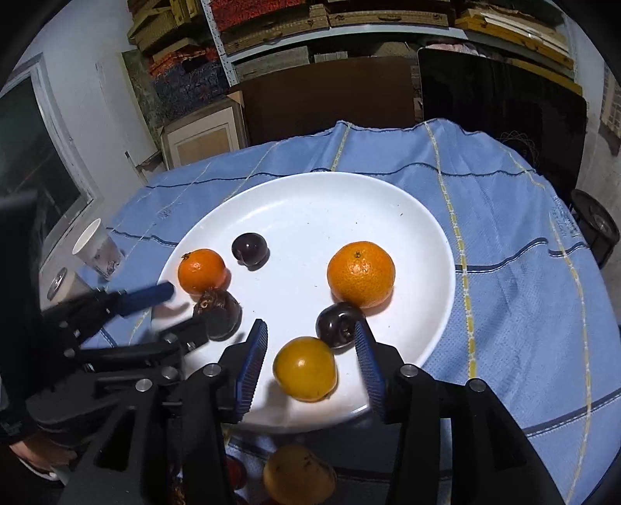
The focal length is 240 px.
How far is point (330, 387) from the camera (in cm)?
12.1
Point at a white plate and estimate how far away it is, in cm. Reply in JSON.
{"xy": [307, 216], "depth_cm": 25.6}
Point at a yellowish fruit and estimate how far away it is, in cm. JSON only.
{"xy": [305, 367], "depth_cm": 11.9}
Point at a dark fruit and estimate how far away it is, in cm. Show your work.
Pixel: (248, 248)
Edge pixels: (240, 235), (261, 263)
Apparent size = sqrt((261 - 240)^2 + (263 - 235)^2) = 35 px
Real size ≈ 3.3 cm
Depth = focal length * real size / apparent size = 240 * 3.3 / 35 = 22.6 cm
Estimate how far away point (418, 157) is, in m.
0.30
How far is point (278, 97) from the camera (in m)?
0.96
